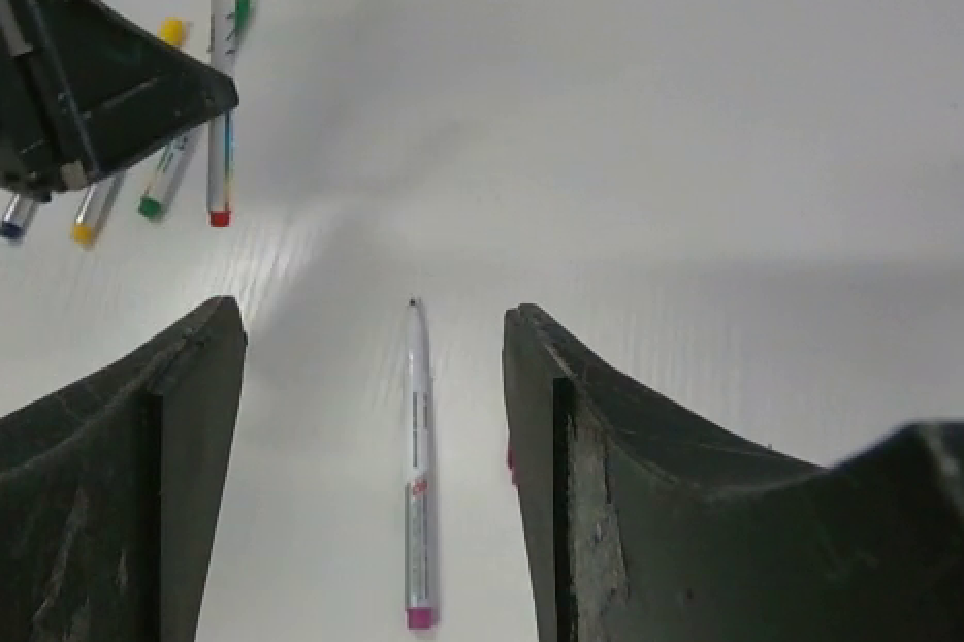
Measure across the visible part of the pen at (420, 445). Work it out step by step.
Real size ~ 13.2 cm
Endpoints: (420, 300), (420, 628)
Size in pixels = 628 - 300 = 328 px
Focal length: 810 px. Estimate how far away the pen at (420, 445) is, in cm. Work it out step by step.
Distance = focal length * real size / size in pixels = 810 * 13.2 / 328 = 32.6 cm
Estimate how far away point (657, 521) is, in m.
0.063
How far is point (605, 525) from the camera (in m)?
0.078
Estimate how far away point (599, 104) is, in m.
0.384
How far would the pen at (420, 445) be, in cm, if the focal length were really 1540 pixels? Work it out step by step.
Distance = focal length * real size / size in pixels = 1540 * 13.2 / 328 = 62.0 cm
